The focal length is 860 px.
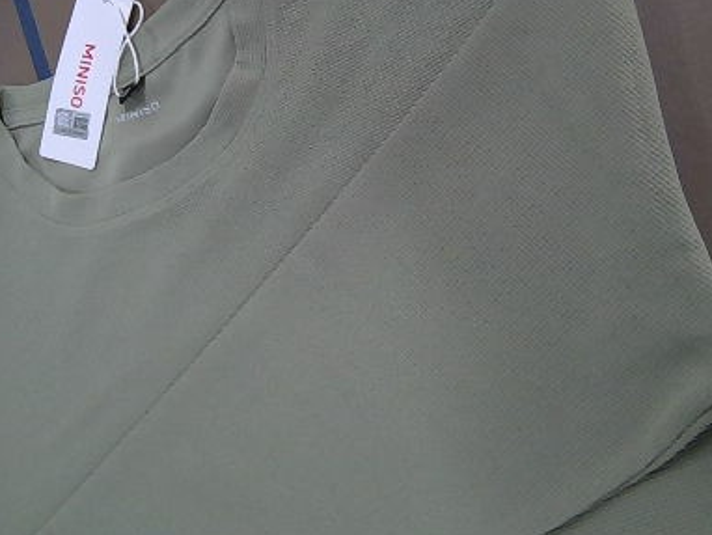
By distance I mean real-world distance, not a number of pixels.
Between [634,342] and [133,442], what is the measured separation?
0.258m

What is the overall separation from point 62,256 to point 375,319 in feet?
0.630

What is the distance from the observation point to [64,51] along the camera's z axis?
478 mm

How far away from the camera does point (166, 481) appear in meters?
0.445

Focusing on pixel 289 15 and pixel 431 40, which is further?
pixel 289 15

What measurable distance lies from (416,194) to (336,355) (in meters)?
0.084

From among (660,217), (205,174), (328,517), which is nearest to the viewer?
(660,217)

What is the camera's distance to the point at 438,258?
1.274ft

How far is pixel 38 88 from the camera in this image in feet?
1.597

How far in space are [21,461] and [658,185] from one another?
1.204 ft

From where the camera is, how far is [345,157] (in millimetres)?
408

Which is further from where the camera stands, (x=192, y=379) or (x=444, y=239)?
(x=192, y=379)

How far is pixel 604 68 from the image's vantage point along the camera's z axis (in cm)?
35.9

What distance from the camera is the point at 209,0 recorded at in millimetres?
441

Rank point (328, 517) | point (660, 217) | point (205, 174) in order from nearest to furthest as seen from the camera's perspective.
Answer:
point (660, 217) < point (328, 517) < point (205, 174)

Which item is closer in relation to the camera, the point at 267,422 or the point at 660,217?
the point at 660,217

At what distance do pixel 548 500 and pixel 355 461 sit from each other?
0.089 meters

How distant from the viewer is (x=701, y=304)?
13.14 inches

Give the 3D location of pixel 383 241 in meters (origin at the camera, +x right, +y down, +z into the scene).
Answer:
(0.012, -0.012, 0.399)

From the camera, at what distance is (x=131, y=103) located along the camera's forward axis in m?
0.462

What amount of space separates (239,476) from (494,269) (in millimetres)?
163

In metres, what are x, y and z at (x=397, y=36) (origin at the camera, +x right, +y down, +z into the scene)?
(0.020, -0.108, 0.399)

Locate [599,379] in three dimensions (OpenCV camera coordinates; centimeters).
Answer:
(9.9, 4.5, 35.7)
